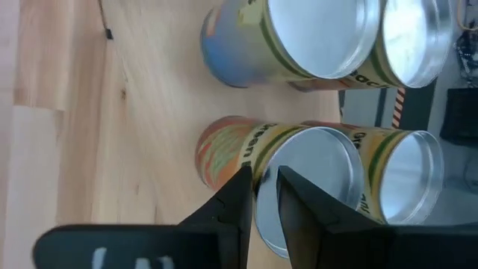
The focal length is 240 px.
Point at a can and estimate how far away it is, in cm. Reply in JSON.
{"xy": [258, 52], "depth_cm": 12.0}
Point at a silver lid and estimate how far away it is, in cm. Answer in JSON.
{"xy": [326, 29], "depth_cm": 11.4}
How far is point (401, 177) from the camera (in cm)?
14.4
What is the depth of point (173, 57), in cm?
17.1
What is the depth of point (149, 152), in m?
0.175
